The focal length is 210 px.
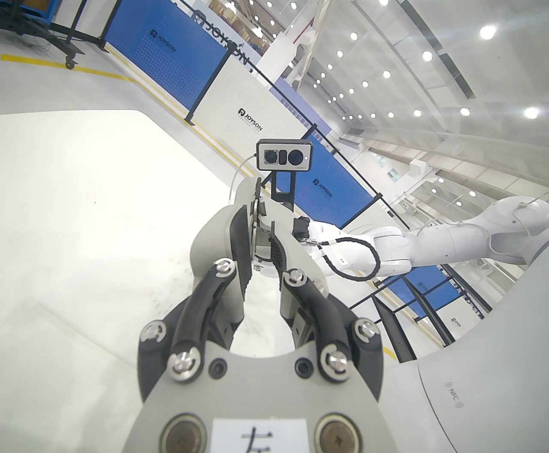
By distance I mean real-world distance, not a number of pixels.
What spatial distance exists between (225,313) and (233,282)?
0.047 ft

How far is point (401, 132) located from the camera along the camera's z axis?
536.3 cm

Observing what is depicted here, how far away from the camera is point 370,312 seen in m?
2.688

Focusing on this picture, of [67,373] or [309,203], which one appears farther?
[309,203]

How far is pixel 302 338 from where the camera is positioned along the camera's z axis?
0.276ft

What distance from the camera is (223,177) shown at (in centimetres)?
239.2

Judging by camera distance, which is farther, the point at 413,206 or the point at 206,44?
the point at 413,206

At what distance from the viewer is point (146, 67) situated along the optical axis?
2.459 metres

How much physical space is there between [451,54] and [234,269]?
16.654 feet

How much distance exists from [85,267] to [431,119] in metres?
6.252

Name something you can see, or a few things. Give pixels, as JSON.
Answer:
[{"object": "lock", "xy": [254, 218]}]

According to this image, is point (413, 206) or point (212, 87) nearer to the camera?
point (212, 87)

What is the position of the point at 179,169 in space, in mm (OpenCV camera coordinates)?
(-237, -155, 547)

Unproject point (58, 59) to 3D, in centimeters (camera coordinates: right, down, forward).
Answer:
(-190.0, -151.8, 162.7)

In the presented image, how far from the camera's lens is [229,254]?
10.5 cm

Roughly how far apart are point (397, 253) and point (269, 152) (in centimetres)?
34.4

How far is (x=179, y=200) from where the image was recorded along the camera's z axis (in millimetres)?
462

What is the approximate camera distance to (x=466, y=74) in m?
3.053
